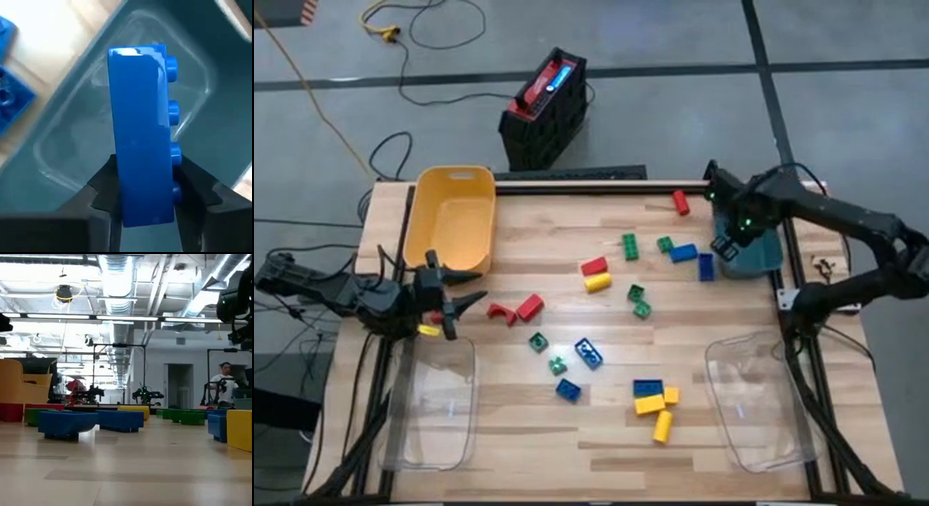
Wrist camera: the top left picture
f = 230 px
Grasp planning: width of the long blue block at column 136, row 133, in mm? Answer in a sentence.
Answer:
To grasp the long blue block at column 136, row 133, the gripper must open about 19 mm.
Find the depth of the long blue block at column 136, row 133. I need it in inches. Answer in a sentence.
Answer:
Looking through the camera, the long blue block at column 136, row 133 is about 3.0 in away.
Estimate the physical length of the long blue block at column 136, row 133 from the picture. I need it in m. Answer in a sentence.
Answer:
Along its longest axis, the long blue block at column 136, row 133 measures 0.061 m.
